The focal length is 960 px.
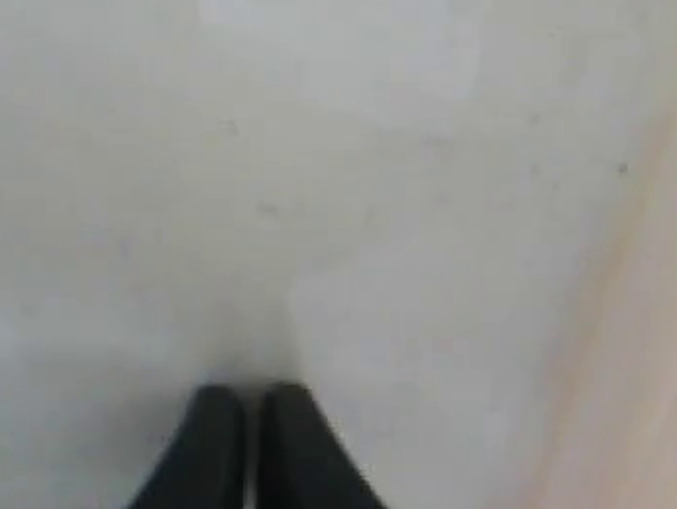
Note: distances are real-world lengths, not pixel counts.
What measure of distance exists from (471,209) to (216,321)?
33 millimetres

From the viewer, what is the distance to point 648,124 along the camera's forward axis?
0.11 metres

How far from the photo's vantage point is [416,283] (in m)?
0.12

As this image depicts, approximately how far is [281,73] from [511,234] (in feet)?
0.11

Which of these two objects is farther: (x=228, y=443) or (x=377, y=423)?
(x=377, y=423)

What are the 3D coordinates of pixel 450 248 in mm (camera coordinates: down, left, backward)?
(-1, -13, -115)

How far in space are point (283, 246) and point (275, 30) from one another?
0.98 inches

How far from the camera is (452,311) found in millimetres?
119

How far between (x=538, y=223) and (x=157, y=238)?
0.146 feet

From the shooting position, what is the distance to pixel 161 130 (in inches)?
4.07

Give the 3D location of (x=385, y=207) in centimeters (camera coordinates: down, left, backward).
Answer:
(-0.5, -0.5, -11.2)

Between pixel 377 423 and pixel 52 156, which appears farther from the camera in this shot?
pixel 377 423

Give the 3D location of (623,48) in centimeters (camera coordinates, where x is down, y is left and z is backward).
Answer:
(-2.3, -3.2, -11.0)

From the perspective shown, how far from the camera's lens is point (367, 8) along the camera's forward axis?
4.05 inches

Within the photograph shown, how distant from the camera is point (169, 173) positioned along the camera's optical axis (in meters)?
0.11

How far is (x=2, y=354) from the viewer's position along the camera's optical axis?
4.32 inches

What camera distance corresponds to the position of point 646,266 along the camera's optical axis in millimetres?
121

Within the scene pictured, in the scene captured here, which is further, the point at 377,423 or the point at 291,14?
the point at 377,423

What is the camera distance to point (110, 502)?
0.394 feet
